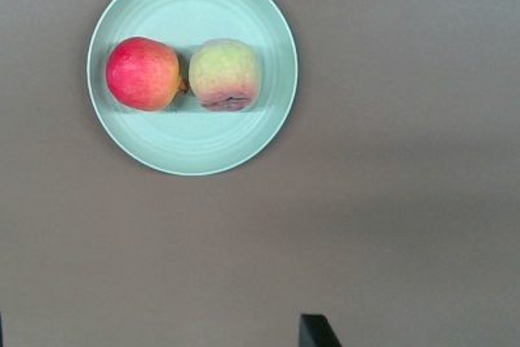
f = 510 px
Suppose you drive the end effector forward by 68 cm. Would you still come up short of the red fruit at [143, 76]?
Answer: No.
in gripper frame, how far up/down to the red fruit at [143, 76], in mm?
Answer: up: 83
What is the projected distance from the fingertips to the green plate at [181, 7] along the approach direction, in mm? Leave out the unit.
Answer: 410
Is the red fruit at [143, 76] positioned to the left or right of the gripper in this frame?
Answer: left
